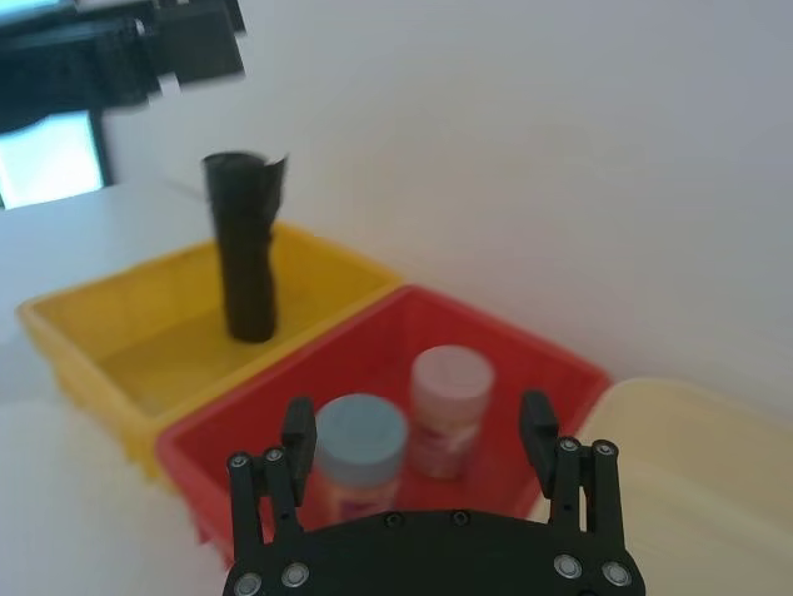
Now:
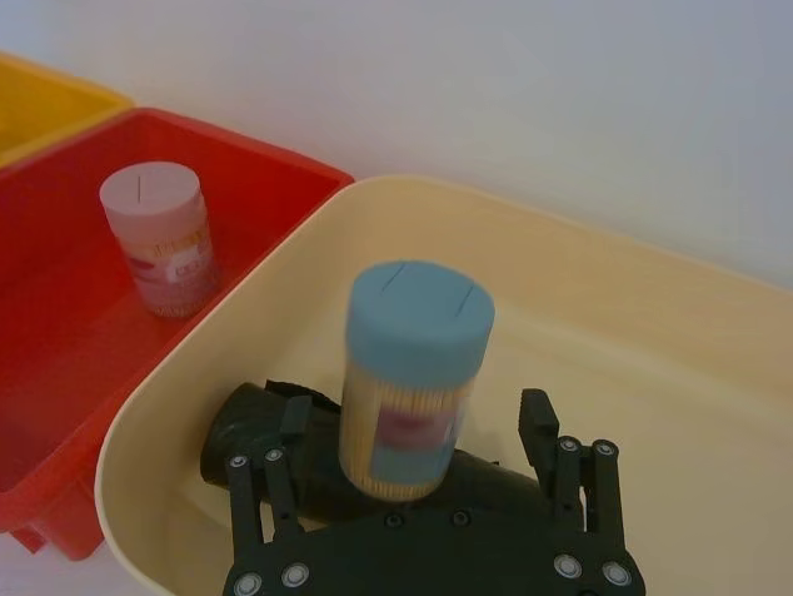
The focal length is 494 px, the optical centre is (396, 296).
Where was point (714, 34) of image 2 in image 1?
out of view
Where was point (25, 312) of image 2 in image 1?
hidden
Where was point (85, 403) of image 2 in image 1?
hidden
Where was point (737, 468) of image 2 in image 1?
out of view
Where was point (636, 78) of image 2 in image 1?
out of view
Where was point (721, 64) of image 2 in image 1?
out of view
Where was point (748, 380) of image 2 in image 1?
out of view
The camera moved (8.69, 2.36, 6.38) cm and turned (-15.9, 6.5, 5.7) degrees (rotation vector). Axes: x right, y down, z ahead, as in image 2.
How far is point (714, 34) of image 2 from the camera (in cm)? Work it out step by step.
In image 1: out of view, so can't triangulate
Depth ≈ 23.5 cm
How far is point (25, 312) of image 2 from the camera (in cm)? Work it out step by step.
In image 1: hidden, so can't triangulate
Depth ≈ 28.5 cm
